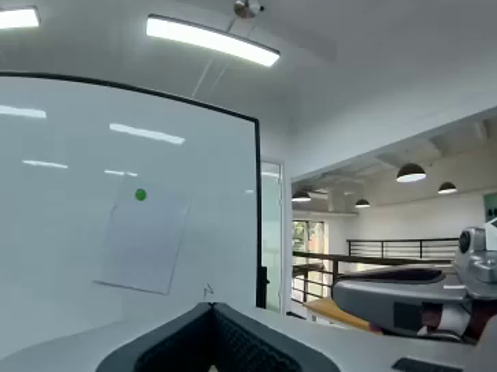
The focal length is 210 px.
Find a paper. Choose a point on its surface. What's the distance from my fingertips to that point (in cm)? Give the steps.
Where the fingertips would meet: at (233, 295), depth ≈ 11.0 cm
Paper: at (147, 219), depth ≈ 55.6 cm
Forward = object depth − fingertip depth = 55.6 − 11.0 = 44.6 cm
Right of the fingertips ≈ -20.8 cm
Down from the fingertips ≈ 0.0 cm
Distance = √(forward² + right² + down²) = √(44.6² + (-20.8)² + 0.0²) = 49.2 cm
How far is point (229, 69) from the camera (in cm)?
250.7
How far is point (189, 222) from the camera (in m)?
0.609
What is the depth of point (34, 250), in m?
0.413
